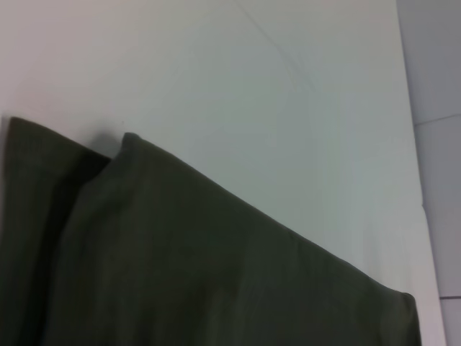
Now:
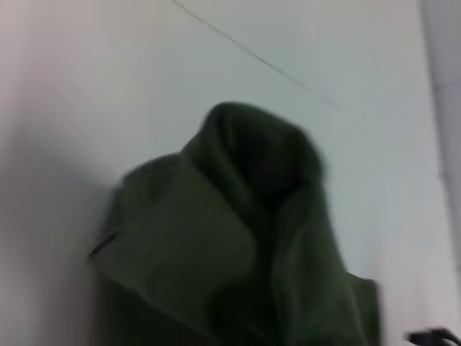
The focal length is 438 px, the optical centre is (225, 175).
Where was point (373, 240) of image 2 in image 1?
[382, 255]
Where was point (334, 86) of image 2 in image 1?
[354, 107]
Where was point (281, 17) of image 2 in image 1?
[316, 36]
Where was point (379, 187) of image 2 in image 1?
[387, 207]
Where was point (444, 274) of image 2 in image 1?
[435, 303]
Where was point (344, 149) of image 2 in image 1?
[361, 165]
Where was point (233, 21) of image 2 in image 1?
[282, 29]
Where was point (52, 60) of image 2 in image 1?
[153, 27]
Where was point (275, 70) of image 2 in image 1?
[311, 80]
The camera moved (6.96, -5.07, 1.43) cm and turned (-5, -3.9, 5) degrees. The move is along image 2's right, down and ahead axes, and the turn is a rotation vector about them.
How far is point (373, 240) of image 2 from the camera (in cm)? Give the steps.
Same point in image 1: (382, 255)
Lens distortion: small
Corrected for the turn = (382, 255) rotated by (5, 3.9, -5) degrees = (419, 202)
Shift in x = 419 - 373 = 46 px
Pixels from centre = 419 - 225 = 194 px
Depth = (focal length × move right - pixels from centre × move ahead) / shift = (438 × 6.96 - 194 × 1.43) / 46 = (3048.48 - 277.42) / 46 = 2771.06 / 46 = 60.2 cm
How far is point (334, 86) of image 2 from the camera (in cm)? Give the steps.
Same point in image 1: (354, 107)
Lens distortion: small
Corrected for the turn = (354, 107) rotated by (5, 3.9, -5) degrees = (381, 52)
Shift in x = 381 - 334 = 47 px
Pixels from centre = 381 - 225 = 156 px
Depth = (focal length × move right - pixels from centre × move ahead) / shift = (438 × 6.96 - 156 × 1.43) / 47 = (3048.48 - 223.08) / 47 = 2825.4 / 47 = 60.1 cm
